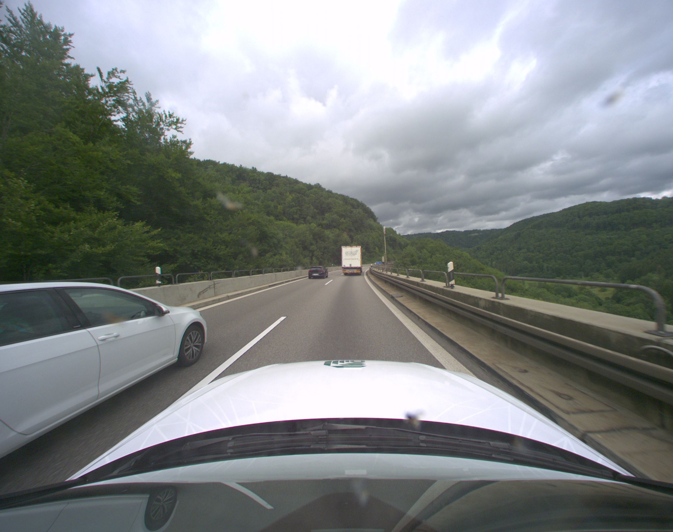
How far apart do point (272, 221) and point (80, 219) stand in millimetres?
26365

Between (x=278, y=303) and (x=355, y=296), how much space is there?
12.1 ft

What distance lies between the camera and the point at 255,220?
2495cm

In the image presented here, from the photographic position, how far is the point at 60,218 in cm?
905

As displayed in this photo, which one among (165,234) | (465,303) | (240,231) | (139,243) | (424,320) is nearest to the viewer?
(465,303)

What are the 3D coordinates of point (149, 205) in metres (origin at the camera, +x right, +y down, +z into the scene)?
(-13.37, -4.08, 17.58)

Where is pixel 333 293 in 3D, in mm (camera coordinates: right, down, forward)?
(-423, 1516, 13418)

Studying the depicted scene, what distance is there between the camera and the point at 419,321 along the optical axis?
6611 millimetres

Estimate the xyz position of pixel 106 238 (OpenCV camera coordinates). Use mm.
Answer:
(-8812, -971, 9447)

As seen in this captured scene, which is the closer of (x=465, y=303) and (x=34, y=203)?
(x=465, y=303)

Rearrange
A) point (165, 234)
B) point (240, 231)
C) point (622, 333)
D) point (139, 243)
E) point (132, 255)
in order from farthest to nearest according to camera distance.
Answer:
point (240, 231) > point (165, 234) > point (132, 255) > point (139, 243) > point (622, 333)

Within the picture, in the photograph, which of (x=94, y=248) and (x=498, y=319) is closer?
(x=498, y=319)

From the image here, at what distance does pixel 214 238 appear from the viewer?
18501 mm

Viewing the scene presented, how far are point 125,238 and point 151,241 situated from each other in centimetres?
84

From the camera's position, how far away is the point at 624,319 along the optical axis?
2580 mm

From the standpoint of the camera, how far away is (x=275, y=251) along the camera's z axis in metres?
31.7

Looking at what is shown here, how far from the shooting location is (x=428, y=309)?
7.51 metres

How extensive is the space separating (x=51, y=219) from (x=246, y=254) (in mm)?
11946

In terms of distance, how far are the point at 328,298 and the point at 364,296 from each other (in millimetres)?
1777

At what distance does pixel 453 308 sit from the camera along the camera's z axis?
18.9 feet

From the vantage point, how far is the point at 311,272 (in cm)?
2606

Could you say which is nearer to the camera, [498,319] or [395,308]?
[498,319]

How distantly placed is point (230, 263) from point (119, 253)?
998 centimetres
